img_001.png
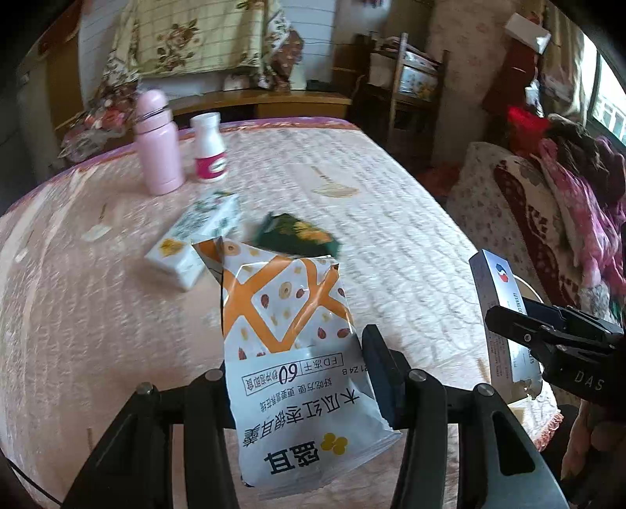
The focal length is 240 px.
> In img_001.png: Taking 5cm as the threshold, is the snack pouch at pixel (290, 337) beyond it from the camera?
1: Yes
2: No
1: Yes
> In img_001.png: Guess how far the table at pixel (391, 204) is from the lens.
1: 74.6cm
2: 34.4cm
2: 34.4cm
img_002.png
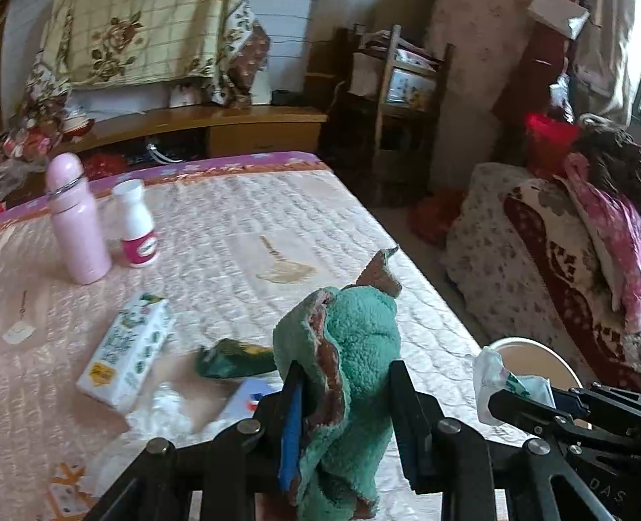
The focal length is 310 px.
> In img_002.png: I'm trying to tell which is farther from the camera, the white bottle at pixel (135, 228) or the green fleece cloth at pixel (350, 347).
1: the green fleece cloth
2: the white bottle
2: the white bottle
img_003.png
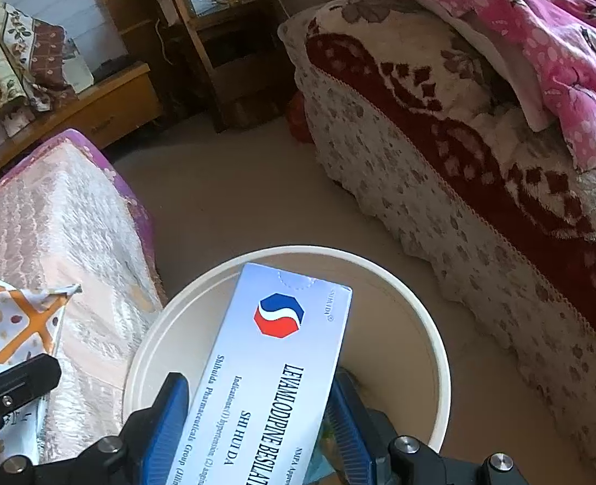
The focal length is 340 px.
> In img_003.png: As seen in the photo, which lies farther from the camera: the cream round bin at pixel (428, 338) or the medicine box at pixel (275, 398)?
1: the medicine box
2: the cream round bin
2: the cream round bin
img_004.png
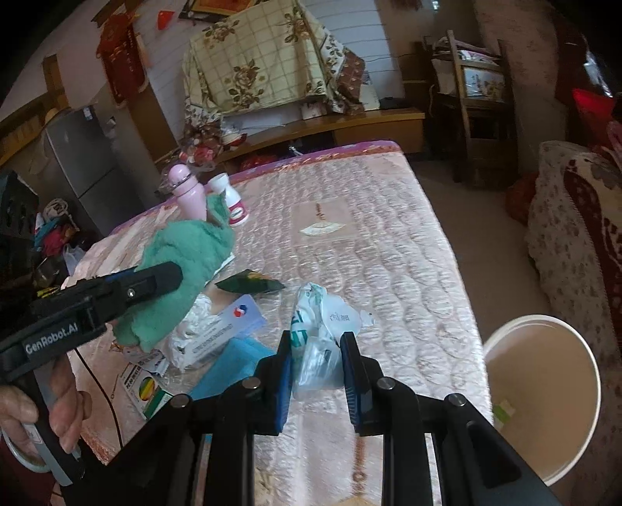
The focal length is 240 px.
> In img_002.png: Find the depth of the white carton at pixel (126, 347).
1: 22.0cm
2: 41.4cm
1: 22.0cm
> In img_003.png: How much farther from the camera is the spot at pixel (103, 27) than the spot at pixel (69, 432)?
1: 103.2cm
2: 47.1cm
1: 103.2cm
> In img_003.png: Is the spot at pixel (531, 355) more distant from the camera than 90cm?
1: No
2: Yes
1: No
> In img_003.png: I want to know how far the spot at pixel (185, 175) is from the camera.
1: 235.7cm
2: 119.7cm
2: 119.7cm
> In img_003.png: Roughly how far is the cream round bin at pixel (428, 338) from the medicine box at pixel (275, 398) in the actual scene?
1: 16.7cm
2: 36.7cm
1: 16.7cm
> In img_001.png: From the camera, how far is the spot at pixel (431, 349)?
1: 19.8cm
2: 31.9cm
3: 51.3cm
1: 19.8cm
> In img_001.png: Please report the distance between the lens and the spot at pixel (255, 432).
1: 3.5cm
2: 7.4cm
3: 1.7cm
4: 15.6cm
2: 7.4cm
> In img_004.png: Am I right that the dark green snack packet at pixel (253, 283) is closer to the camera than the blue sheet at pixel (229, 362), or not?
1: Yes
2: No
2: No
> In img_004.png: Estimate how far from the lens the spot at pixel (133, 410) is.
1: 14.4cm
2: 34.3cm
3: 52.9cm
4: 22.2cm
4: 22.2cm
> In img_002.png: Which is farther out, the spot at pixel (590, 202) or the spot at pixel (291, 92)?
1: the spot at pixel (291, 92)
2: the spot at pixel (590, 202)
1: the spot at pixel (291, 92)
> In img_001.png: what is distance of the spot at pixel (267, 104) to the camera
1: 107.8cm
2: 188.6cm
1: 107.8cm
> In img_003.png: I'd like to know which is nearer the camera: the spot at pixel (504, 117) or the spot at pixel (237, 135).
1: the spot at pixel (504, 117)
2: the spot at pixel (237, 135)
1: the spot at pixel (504, 117)
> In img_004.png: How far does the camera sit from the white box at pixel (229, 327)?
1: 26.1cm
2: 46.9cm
1: 26.1cm
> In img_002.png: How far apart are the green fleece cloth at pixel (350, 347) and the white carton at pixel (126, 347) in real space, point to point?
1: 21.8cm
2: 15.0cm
1: 21.8cm
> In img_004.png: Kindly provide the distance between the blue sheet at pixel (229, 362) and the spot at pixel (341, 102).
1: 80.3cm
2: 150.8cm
2: 150.8cm
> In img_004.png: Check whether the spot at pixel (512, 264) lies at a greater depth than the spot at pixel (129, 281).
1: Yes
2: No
1: Yes
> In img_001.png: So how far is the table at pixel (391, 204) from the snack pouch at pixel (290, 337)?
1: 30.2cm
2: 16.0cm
1: 30.2cm
